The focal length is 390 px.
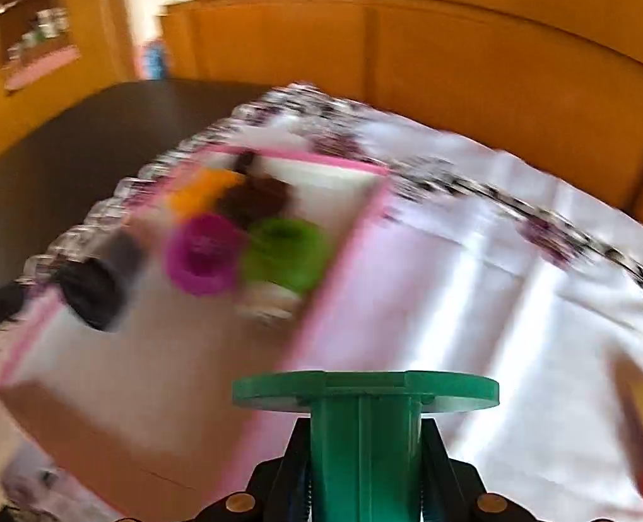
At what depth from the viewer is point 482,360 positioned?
21.8 centimetres

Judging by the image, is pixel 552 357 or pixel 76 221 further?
pixel 76 221

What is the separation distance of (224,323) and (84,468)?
132 millimetres

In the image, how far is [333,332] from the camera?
23.9 centimetres

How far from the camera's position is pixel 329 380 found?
8.9 cm

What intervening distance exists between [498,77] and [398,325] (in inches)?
13.57

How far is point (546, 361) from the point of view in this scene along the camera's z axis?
0.705ft

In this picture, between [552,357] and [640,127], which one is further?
[640,127]

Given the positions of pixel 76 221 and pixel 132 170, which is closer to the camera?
pixel 76 221

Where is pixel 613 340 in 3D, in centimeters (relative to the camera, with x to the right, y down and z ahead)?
(21.3, 5.1, 22.1)

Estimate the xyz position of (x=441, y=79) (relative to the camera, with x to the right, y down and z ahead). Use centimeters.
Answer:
(14.4, -23.9, 44.2)

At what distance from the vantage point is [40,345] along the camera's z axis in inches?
9.14

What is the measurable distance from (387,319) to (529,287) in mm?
114

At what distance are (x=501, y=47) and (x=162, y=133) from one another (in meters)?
0.450

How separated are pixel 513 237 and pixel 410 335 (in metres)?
0.139

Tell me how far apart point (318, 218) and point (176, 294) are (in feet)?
0.410

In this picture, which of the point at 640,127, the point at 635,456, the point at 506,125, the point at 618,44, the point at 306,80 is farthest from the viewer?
the point at 306,80

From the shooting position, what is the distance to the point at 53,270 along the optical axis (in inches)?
12.21

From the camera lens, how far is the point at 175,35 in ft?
2.263

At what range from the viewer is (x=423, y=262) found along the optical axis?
278 mm

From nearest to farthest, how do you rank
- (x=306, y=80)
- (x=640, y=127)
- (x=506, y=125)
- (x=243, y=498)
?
(x=243, y=498) < (x=640, y=127) < (x=506, y=125) < (x=306, y=80)

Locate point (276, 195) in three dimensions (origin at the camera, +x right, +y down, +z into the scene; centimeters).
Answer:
(-3.3, -4.9, 28.5)

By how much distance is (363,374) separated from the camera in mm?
89
